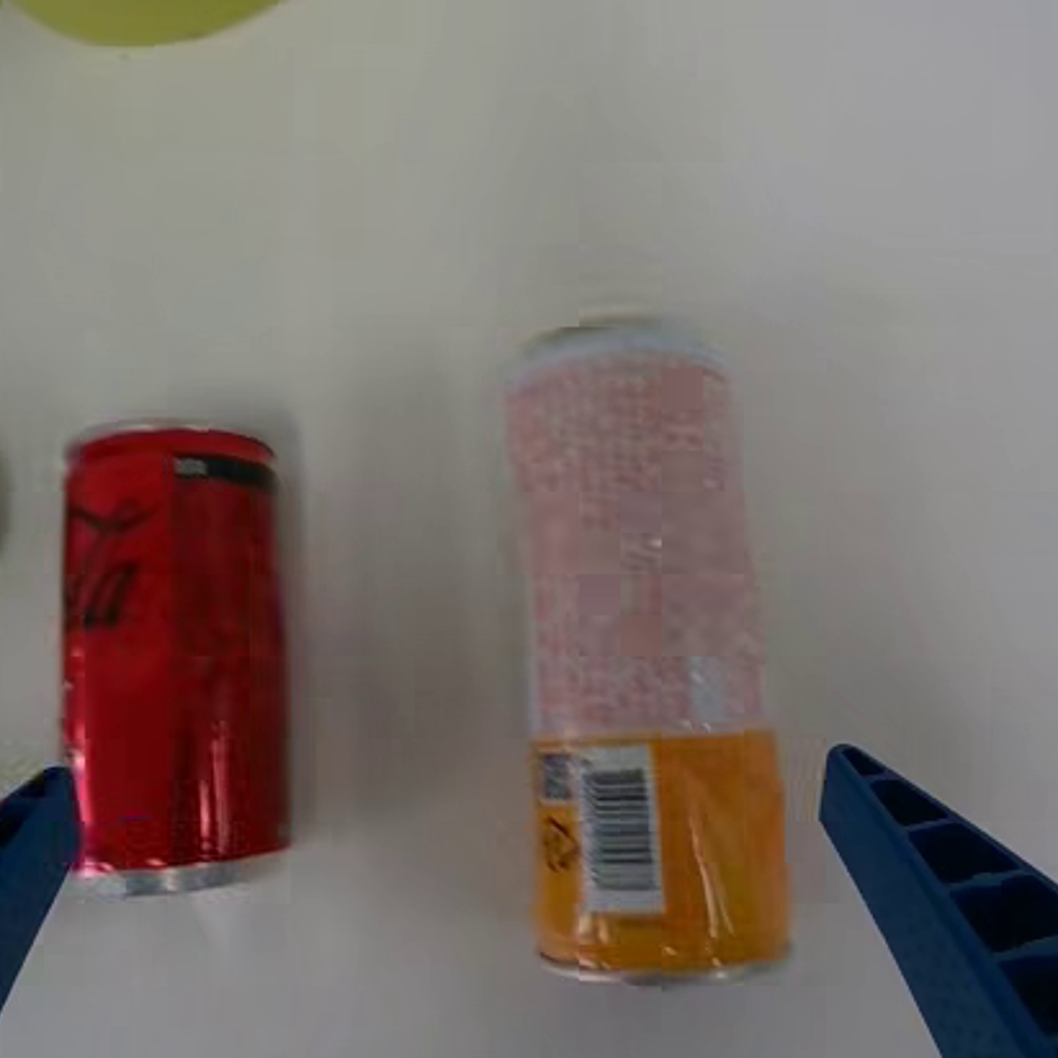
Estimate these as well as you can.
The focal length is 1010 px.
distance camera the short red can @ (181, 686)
21.8 centimeters
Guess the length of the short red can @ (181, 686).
9.8 centimeters
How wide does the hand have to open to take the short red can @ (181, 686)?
5.0 centimeters
